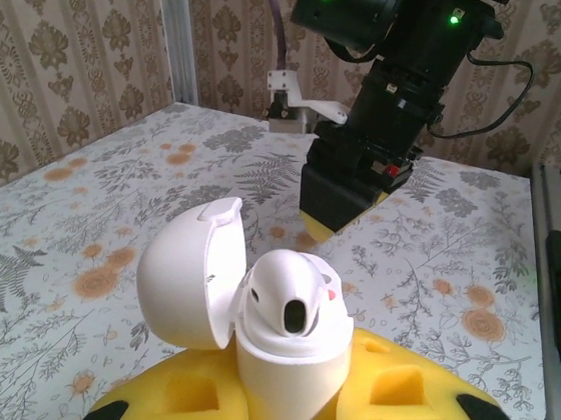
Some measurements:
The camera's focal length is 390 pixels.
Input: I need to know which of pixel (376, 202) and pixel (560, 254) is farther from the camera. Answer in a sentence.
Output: My answer is pixel (560, 254).
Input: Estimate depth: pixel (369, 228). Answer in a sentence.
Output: The camera is 50.5 cm from pixel (369, 228).
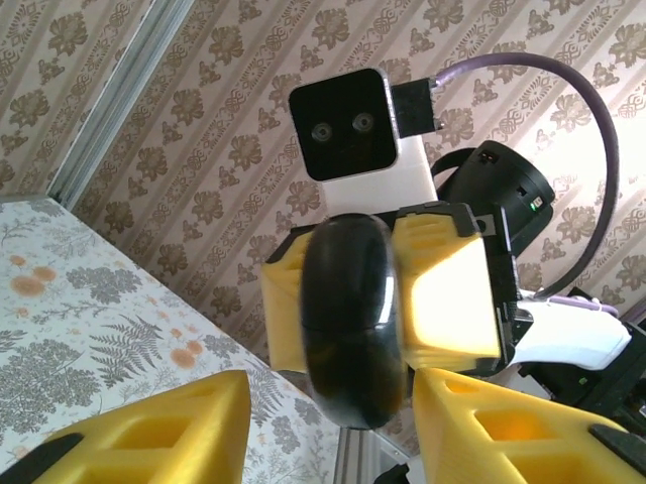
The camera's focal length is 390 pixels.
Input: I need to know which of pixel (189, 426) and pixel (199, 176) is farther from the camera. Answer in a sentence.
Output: My answer is pixel (199, 176).
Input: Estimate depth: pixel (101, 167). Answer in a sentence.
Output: The camera is 79.6 cm from pixel (101, 167).
